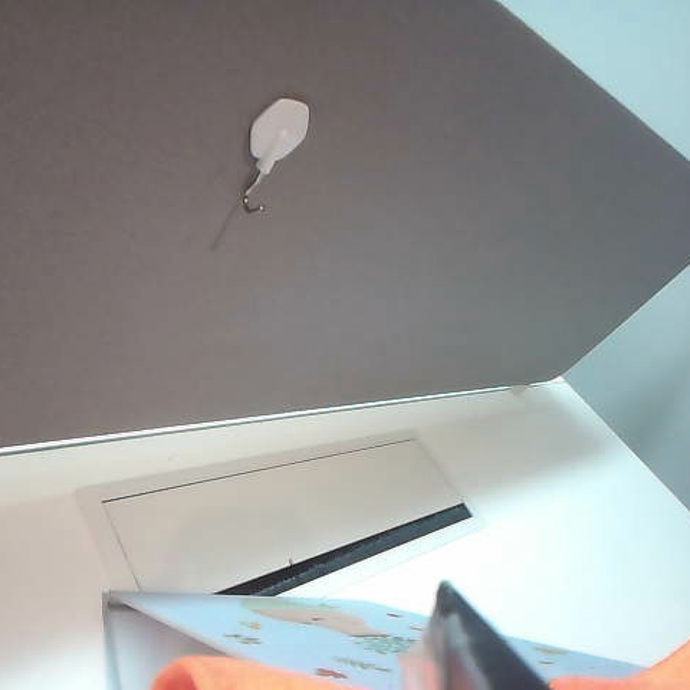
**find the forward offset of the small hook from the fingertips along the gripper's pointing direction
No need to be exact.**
about 25 centimetres

